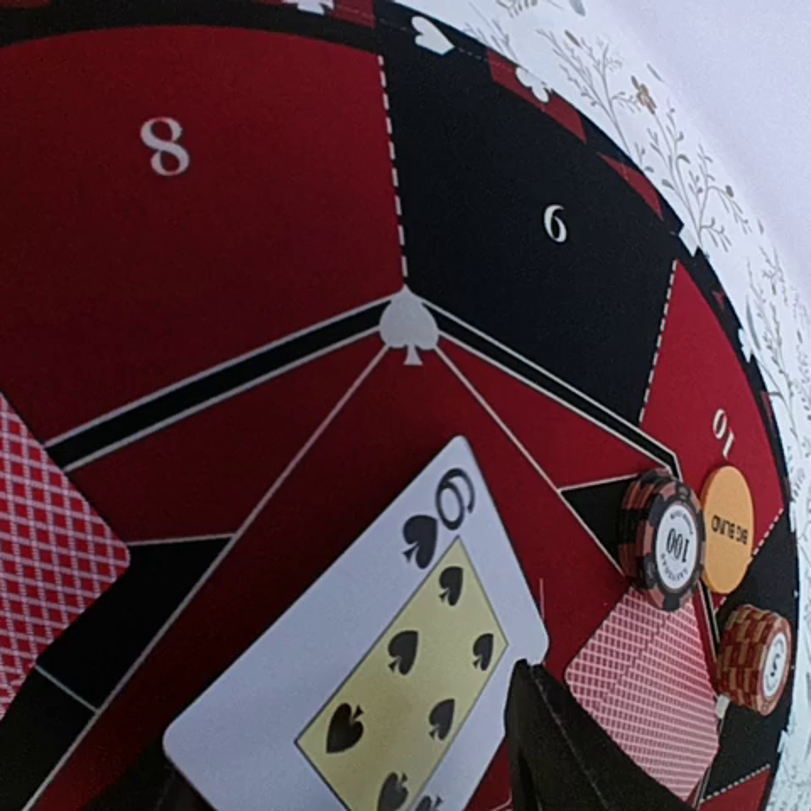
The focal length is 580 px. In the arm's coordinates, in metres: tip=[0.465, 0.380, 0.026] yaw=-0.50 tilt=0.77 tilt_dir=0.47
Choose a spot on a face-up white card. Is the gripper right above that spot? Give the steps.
Face-up white card: pixel (367, 700)
Where the gripper would land: (375, 698)
Offset right in the picture ≈ -0.002 m
Offset up in the picture ≈ -0.001 m
Picture right, in the arm's axes = (cos(yaw), sin(yaw)) = (cos(-0.50), sin(-0.50)) = (0.878, -0.479)
Picture up, in the arm's axes = (-sin(yaw), cos(yaw)) = (0.479, 0.878)
Move = offset right × picture right + offset up × picture up = -0.002 × (0.878, -0.479) + (-0.001) × (0.479, 0.878) = (-0.002, 0.000) m
New position = tip + move = (0.465, 0.380) + (-0.002, 0.000) = (0.463, 0.380) m
Length of the move = √((-0.002)² + 0.000²) = 0.002 m
Lined up (within 0.02 m)? 0.002 < 0.02, so yes
